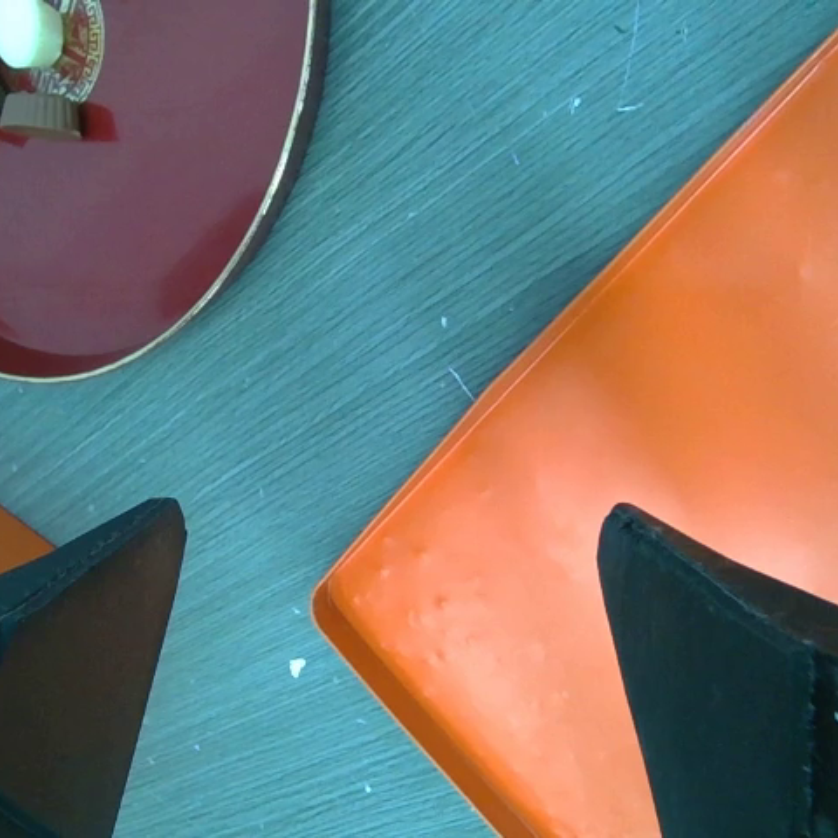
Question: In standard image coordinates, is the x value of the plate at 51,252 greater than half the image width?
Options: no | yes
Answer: no

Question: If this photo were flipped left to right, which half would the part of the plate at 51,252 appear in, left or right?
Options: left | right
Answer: right

